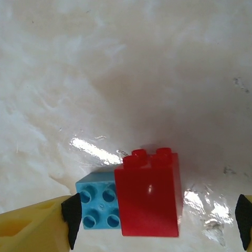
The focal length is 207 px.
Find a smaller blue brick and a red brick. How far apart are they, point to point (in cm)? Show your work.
Smaller blue brick: pixel (96, 205), depth: about 12.9 cm
Red brick: pixel (148, 194), depth: about 10.8 cm
Difference in the image plane: about 3.6 cm
Depth difference = 12.9 - 10.8 = 2.1 cm
Total distance = sqrt(difference in the image plane^2 + depth difference^2) = sqrt(3.6^2 + 2.1^2) = 4.2 cm
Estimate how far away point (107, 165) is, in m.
0.145
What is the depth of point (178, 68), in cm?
12.8
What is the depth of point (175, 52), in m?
0.127
